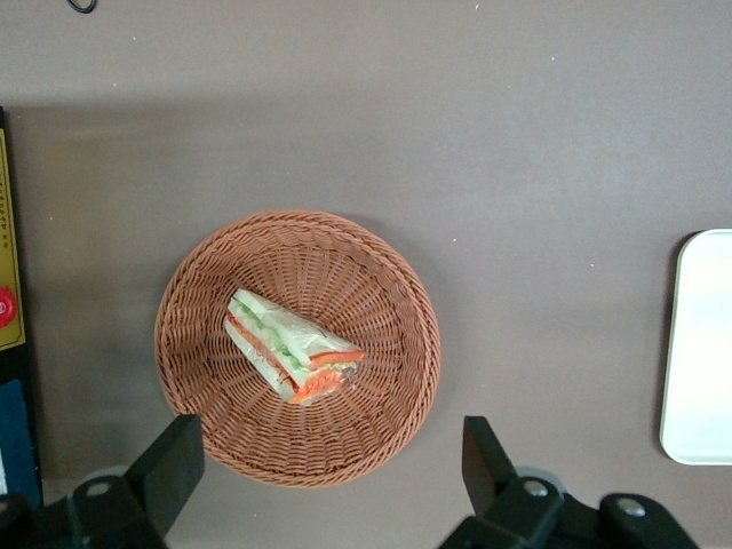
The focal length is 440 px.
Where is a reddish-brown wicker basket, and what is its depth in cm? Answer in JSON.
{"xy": [313, 262], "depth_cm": 47.5}
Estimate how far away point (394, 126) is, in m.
0.463
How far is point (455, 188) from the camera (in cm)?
47.1
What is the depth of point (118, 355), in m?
0.515
